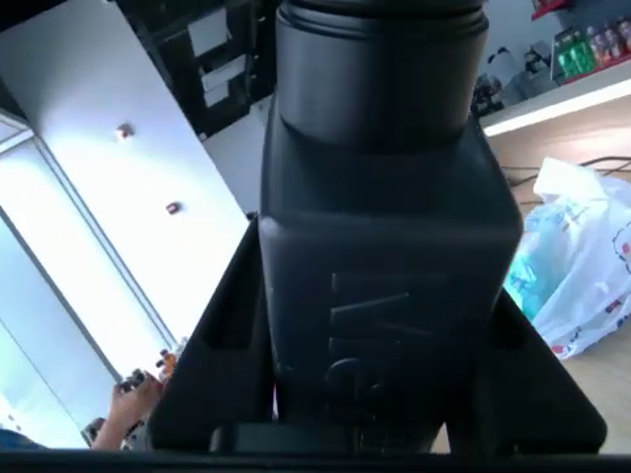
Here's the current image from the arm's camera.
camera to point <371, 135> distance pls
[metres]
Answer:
It's roughly 0.061 metres from the lens.
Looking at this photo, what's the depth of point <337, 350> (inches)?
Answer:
Somewhere near 2.8 inches.
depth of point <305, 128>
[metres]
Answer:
0.064 metres.
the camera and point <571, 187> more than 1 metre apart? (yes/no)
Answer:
No.
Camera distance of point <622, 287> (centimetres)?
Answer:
Around 40.5 centimetres.
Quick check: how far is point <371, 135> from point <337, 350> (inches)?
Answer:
1.4 inches or so.
